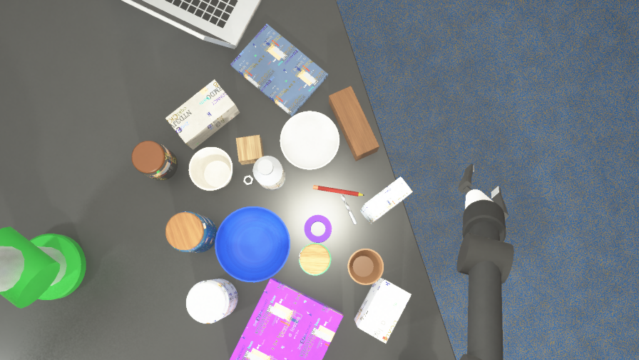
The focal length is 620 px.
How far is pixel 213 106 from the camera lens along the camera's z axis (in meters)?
1.306

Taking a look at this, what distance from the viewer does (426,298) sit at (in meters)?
1.322

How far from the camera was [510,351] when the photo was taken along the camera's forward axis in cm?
207.0

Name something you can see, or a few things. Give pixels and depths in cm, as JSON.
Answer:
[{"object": "pen", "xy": [336, 191], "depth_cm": 134.5}, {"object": "bowl", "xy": [309, 140], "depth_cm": 136.6}, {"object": "book", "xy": [279, 70], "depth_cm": 138.1}, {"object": "jar", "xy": [211, 300], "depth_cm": 118.4}]

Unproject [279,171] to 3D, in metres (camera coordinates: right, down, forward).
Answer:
(-0.082, -0.018, 1.252)

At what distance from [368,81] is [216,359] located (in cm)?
121.4

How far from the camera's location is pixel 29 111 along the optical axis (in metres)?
1.389

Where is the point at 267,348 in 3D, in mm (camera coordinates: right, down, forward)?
(-105, 340, 1252)

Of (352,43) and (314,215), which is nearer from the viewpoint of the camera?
(314,215)

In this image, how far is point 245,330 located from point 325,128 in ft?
1.516

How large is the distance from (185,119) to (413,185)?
105.3cm

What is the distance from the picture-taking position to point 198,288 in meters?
1.187

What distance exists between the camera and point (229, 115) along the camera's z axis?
1347 millimetres

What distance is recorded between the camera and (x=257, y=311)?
1.261 meters

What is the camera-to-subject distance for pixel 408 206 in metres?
2.139

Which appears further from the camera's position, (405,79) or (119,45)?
(405,79)

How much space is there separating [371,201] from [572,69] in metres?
1.356
